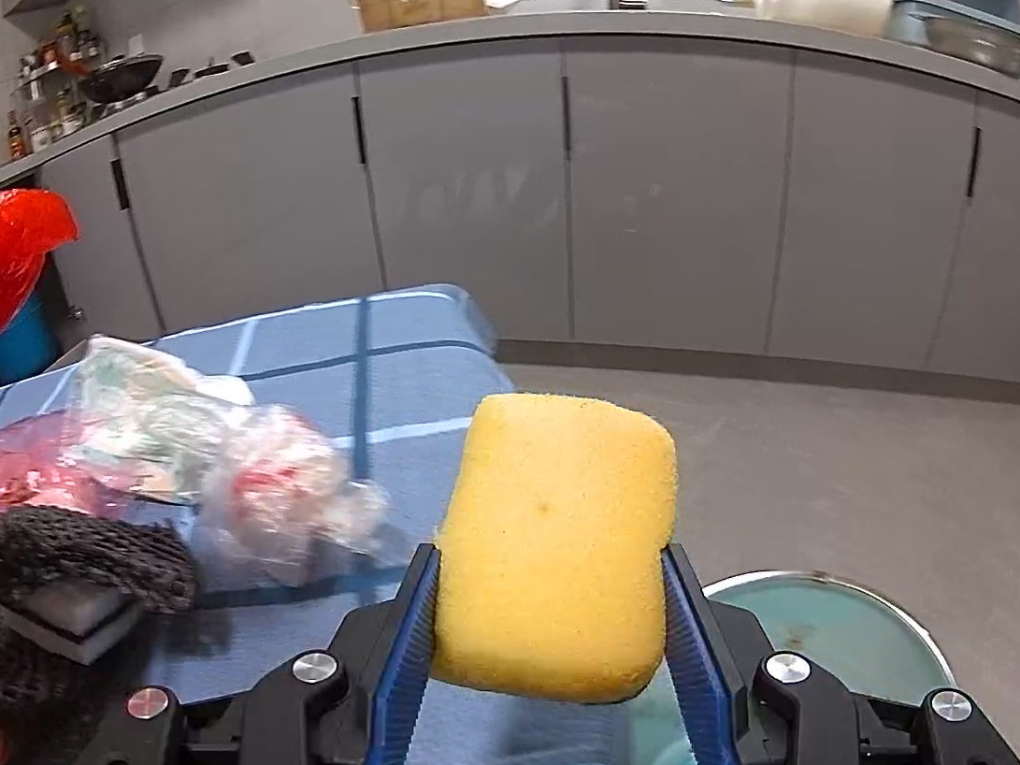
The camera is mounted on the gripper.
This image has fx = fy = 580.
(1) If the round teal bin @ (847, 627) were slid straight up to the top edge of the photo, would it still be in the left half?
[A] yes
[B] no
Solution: B
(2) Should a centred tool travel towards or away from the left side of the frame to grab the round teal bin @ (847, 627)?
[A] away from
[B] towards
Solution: A
